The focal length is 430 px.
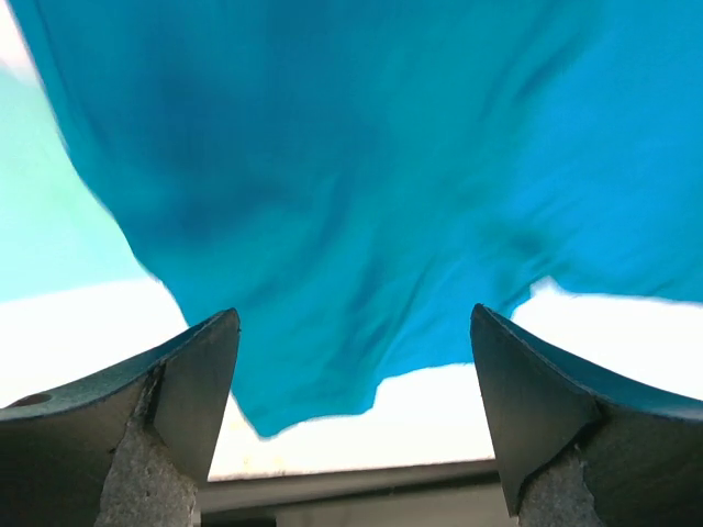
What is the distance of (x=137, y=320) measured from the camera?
19.3 centimetres

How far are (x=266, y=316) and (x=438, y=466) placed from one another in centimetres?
19.7

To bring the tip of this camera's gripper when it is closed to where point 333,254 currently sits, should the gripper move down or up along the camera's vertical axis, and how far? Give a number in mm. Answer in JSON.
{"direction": "up", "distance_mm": 24}

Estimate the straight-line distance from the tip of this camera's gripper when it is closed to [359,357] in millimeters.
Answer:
93

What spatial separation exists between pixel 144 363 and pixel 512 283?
0.633 ft

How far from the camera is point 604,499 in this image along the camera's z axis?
7.0 cm

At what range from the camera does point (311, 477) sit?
288 mm

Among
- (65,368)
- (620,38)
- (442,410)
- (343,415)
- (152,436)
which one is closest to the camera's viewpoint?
(152,436)

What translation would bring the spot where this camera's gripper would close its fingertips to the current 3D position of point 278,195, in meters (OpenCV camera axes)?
(-0.031, -0.047, 0.027)

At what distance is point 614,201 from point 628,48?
0.245ft

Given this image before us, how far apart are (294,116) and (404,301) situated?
10.8cm

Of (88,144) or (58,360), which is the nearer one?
(88,144)

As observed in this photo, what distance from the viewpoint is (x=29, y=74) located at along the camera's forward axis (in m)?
0.136

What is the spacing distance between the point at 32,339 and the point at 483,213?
8.34 inches

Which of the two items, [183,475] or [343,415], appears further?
[343,415]

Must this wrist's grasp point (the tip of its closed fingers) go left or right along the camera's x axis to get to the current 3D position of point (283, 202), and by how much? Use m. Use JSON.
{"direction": "left", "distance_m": 0.029}

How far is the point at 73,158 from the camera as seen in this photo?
0.150 meters

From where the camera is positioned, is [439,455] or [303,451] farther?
[439,455]

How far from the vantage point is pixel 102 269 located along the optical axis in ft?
0.579

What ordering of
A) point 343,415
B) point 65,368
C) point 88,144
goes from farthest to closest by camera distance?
point 343,415 > point 65,368 > point 88,144

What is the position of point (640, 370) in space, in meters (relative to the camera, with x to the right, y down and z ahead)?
(0.211, 0.078, 0.317)

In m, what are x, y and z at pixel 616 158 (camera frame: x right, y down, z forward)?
(0.127, -0.052, 0.208)

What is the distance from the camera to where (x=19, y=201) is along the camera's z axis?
15.5cm

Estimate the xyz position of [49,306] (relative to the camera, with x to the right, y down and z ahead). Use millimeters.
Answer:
(-130, 18, 180)

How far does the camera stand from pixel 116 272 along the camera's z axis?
17.9 cm

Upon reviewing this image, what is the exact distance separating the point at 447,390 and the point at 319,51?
0.690 feet

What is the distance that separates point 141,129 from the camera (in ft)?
0.493
